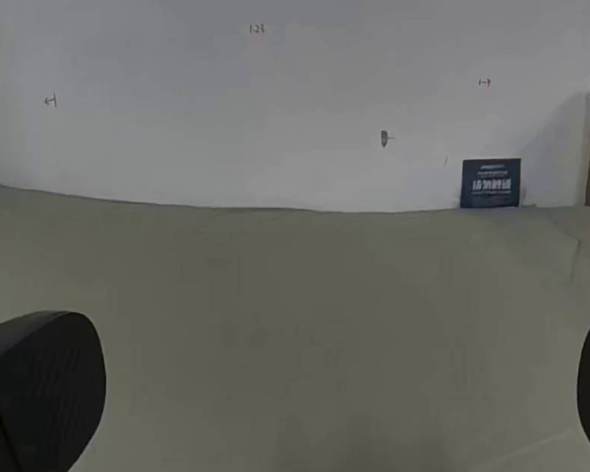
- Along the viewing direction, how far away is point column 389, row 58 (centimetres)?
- approx. 99.9 centimetres
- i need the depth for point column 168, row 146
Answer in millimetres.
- approx. 1142 millimetres
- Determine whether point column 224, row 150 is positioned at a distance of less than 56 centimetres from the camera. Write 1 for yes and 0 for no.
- 0
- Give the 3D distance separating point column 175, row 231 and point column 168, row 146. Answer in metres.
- approx. 0.289 metres
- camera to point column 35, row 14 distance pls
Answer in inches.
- approx. 40.2 inches
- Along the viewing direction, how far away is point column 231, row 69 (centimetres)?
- approx. 104.3 centimetres
